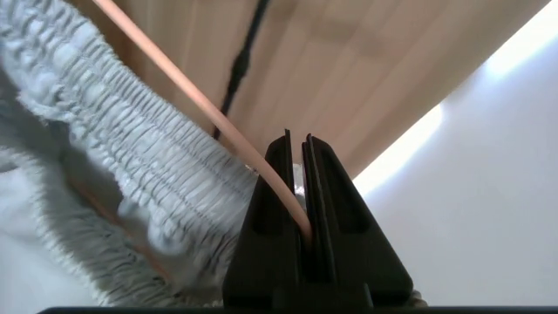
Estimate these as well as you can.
Pixel (237, 62) or pixel (173, 19), which one's closer? -> Pixel (173, 19)
farther from camera: pixel (174, 23) or pixel (335, 133)? -> Pixel (335, 133)
is the camera less than 1 m away from pixel (188, 42)
Yes or no? -> Yes
Estimate depth: pixel (195, 55). -> 0.864 m
Tell me how far it is between pixel (174, 23) and pixel (188, 42). -> 0.066 m
How far is pixel (173, 19) located from pixel (195, 55)? -> 0.121 m
